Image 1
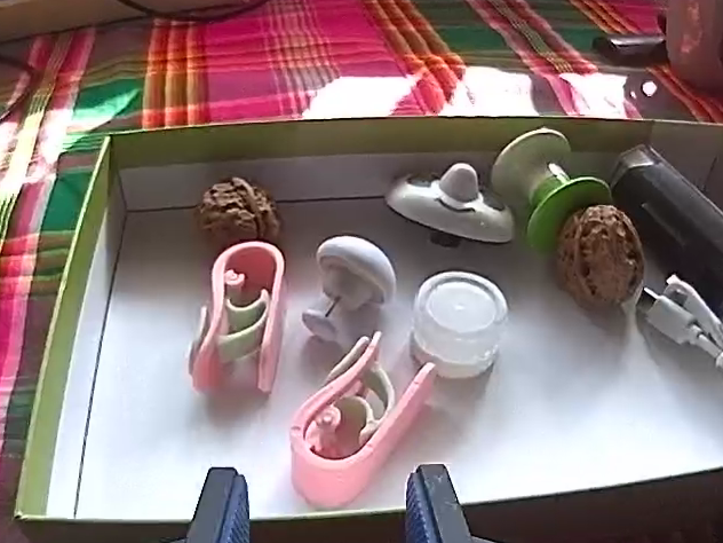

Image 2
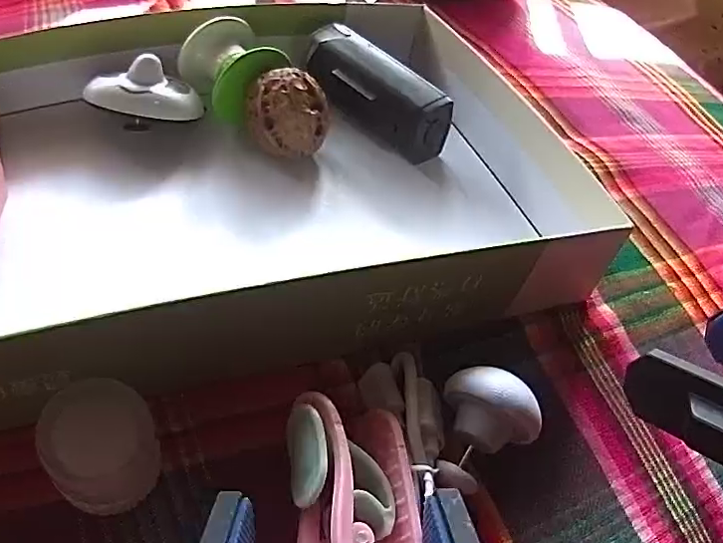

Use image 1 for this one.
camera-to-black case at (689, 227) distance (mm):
214
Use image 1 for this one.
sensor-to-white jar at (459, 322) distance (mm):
195
